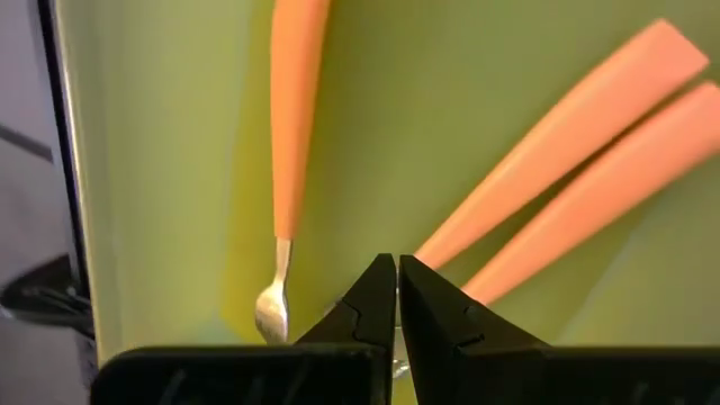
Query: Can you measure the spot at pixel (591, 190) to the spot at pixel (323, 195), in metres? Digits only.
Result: 0.104
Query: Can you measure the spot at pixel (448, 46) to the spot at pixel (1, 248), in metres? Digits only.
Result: 2.616
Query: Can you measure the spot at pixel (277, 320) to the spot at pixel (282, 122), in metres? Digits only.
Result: 0.105
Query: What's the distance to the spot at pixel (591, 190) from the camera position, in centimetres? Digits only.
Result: 11.9
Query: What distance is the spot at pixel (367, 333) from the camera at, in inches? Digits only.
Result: 2.4
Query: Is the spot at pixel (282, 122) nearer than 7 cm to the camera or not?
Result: No
